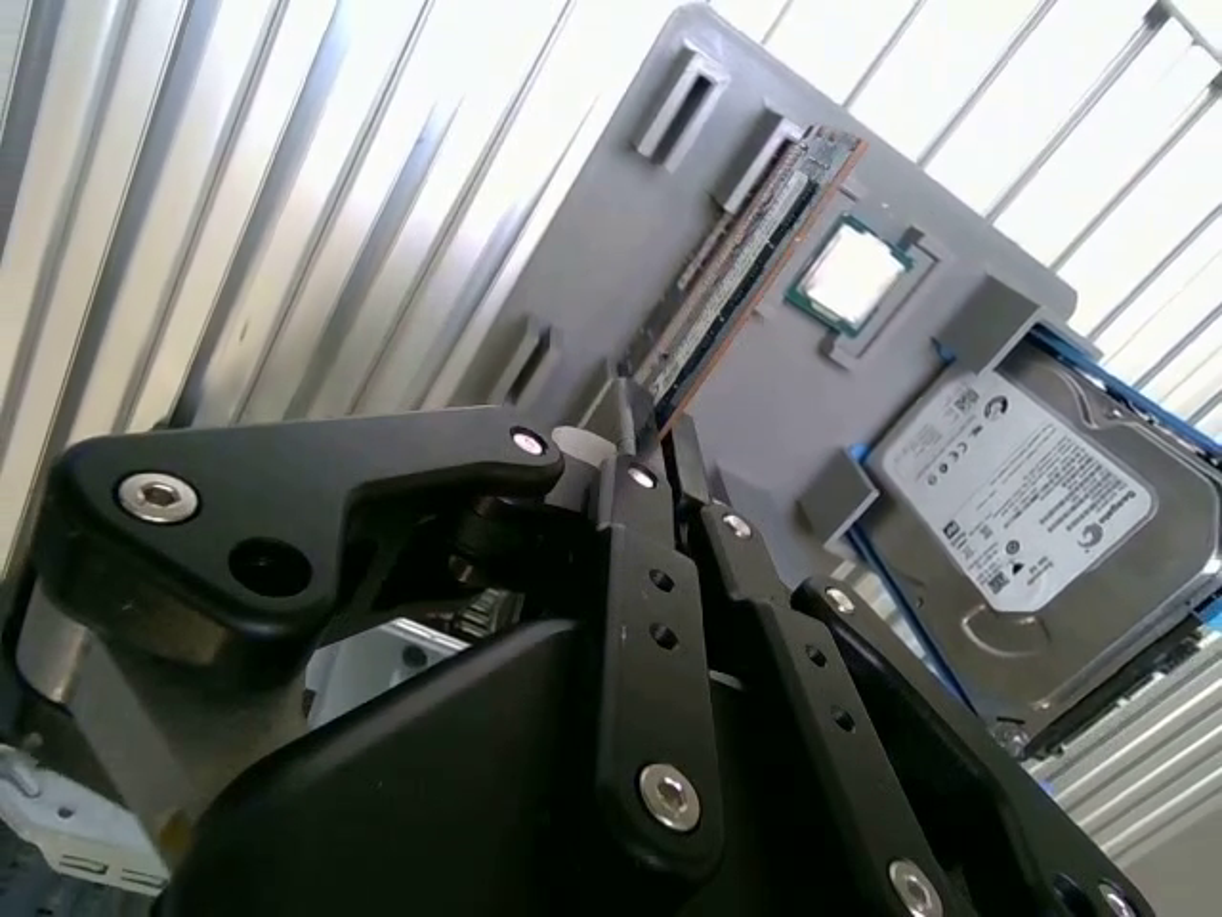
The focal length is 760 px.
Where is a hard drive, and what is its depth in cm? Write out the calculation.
Location: (1032, 488)
Opposite edges: (919, 619), (1172, 437)
Size in the image = sqrt((1172 - 919)^2 + (619 - 437)^2) = 312 px
Actual size: about 9.9 cm
Distance = focal length * actual size / size in the image = 760 * 9.9 / 312 = 24.1 cm
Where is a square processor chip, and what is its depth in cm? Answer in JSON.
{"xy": [850, 274], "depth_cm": 28.8}
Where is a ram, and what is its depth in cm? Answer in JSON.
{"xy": [749, 268], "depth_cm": 13.6}
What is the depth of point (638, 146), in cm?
24.9
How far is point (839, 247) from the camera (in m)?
0.282
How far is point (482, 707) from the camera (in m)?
0.071
